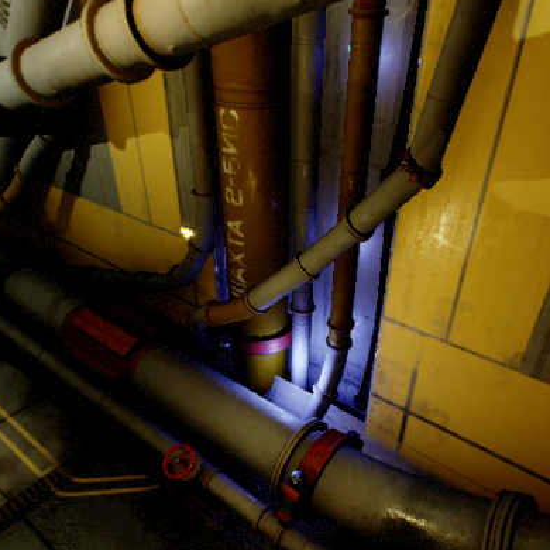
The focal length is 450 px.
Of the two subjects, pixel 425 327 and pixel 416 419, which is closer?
pixel 425 327

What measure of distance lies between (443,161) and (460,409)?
2.41m

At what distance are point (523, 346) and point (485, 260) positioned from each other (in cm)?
81

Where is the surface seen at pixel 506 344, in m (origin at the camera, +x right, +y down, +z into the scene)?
(2.01, 0.61, 3.74)

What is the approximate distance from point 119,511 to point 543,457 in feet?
14.2

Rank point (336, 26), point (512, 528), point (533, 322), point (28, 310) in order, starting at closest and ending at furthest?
point (512, 528) → point (533, 322) → point (336, 26) → point (28, 310)

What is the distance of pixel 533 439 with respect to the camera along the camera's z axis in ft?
12.8

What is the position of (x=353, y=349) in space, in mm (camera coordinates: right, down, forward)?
(997, 945, 5551)

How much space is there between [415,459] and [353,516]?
129 centimetres

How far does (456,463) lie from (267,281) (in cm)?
280

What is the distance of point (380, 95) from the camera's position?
4.14m

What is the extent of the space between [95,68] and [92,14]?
0.41 m

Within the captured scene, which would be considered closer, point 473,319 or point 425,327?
point 473,319

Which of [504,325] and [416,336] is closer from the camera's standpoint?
[504,325]

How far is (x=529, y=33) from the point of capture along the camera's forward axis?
2.89 m

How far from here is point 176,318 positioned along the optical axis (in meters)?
7.10

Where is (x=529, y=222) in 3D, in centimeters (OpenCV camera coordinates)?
(190, -38, 328)

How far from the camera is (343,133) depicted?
4527mm

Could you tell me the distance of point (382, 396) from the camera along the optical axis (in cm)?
491

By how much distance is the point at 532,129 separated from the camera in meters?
3.06

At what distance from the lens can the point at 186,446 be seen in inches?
185

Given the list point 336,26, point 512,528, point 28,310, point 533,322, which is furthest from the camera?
point 28,310

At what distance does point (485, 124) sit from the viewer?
10.6ft
